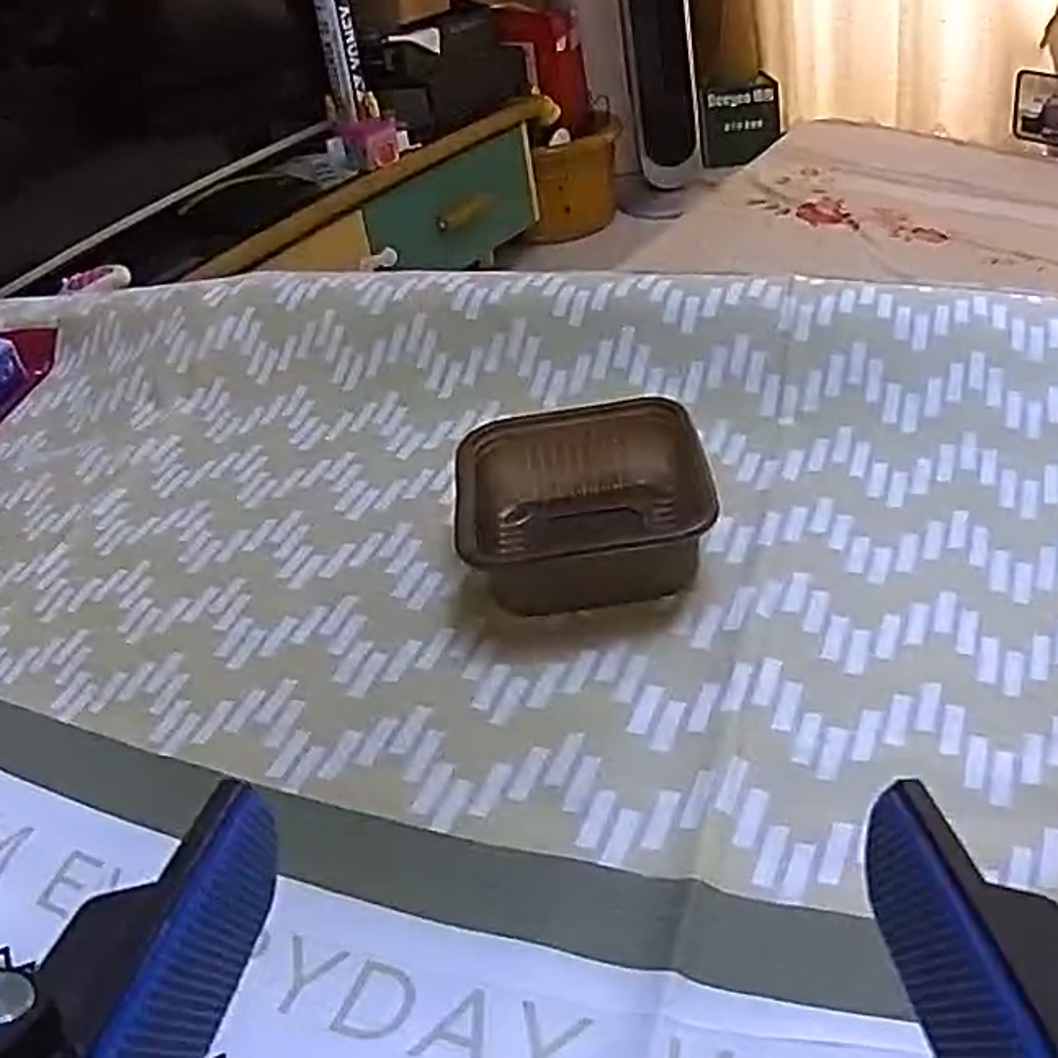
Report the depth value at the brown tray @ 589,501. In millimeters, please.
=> It's 280 mm away.
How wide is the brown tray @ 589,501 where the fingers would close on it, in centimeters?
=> Probably around 7.4 cm.
